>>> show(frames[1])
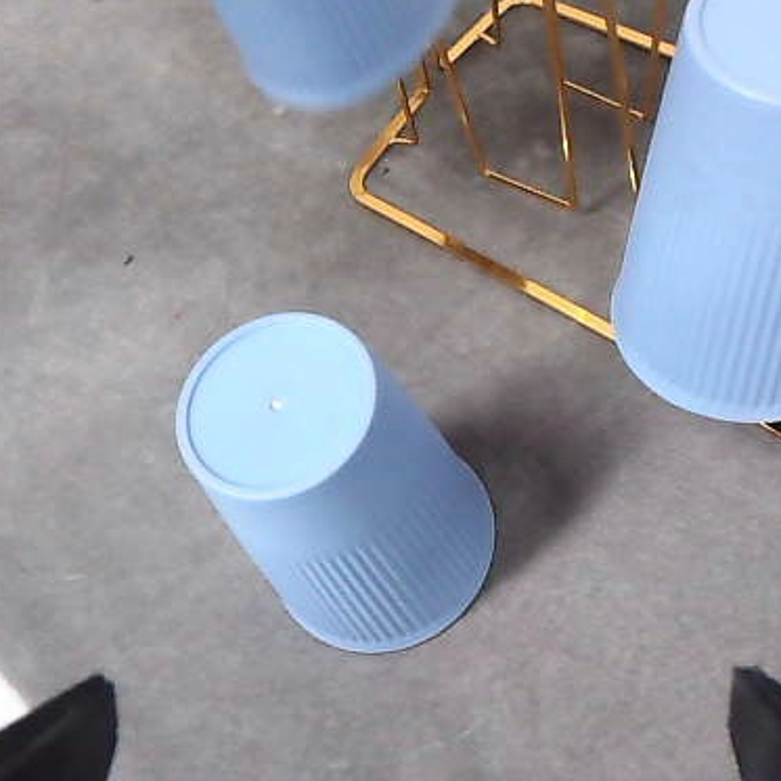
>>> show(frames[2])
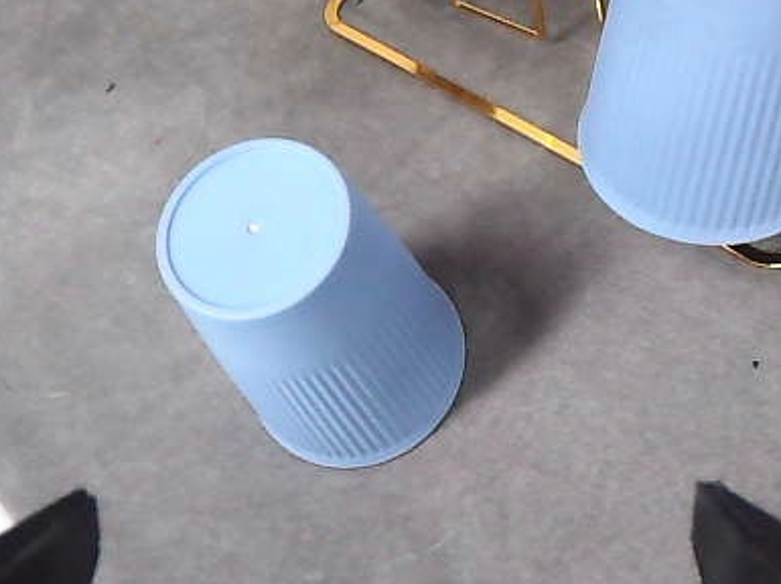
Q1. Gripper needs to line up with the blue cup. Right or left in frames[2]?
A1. right

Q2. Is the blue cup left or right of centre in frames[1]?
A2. right

